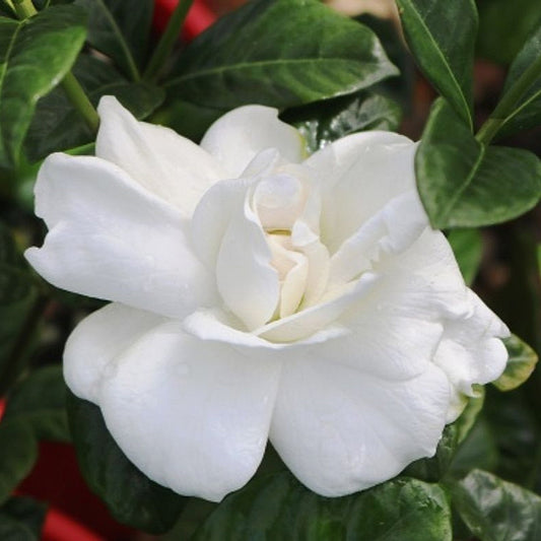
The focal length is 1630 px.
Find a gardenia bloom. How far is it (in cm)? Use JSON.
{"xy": [262, 300], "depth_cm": 27.9}
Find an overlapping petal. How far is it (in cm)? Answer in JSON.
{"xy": [177, 401], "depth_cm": 28.4}
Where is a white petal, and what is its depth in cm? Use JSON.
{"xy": [115, 240], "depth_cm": 28.5}
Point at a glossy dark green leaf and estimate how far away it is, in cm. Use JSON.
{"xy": [330, 515], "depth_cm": 31.4}
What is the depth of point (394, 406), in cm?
28.2
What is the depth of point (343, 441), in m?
0.284
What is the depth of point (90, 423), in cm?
32.3
